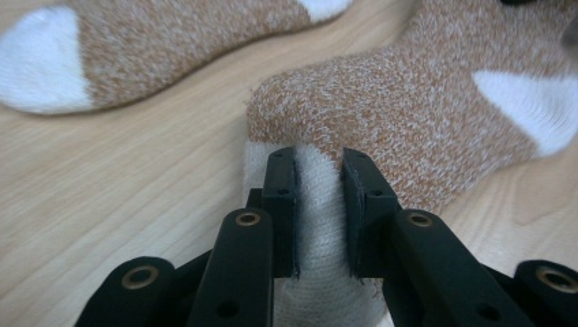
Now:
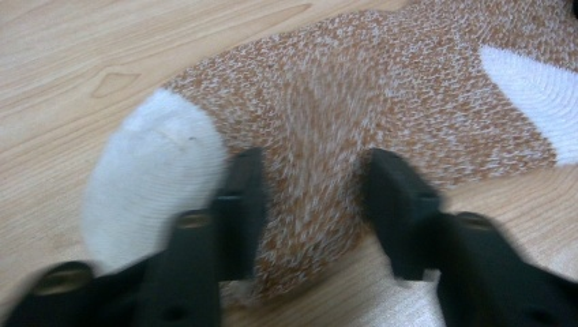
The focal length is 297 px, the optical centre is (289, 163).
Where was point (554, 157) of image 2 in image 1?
[307, 14]
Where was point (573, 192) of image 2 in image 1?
[331, 39]
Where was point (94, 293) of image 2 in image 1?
on the gripper
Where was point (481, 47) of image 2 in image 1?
out of view
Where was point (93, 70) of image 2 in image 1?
out of view
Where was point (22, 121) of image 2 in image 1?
out of view
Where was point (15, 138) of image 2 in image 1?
out of view
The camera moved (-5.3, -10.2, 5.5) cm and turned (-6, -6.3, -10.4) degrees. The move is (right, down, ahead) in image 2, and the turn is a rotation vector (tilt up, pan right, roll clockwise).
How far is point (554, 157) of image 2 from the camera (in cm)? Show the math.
Same point in image 1: (307, 14)
Lens distortion: small
Corrected for the turn = (307, 14) rotated by (6, 6.3, 10.4) degrees = (374, -21)
Disparity in x = 374 − 554 = -180 px
Pixels from centre = 374 − 289 = 85 px
Depth = (focal length × move right − pixels from centre × move ahead) / disparity = (297 × (-5.3) − 85 × 5.5) / (-180) = (-1574.1 − 467.5) / (-180) = -2041.6 / (-180) = 11.3 cm
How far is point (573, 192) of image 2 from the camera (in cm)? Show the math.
Same point in image 1: (331, 39)
Lens distortion: small
Corrected for the turn = (331, 39) rotated by (6, 6.3, 10.4) degrees = (395, 11)
Disparity in y = 11 − 192 = -181 px
Pixels from centre = 11 − 163 = -152 px
Depth = (focal length × move down − pixels from centre × move ahead) / disparity = (297 × (-10.2) − (-152) × 5.5) / (-181) = (-3029.4 − (-836)) / (-181) = -2193.4 / (-181) = 12.1 cm
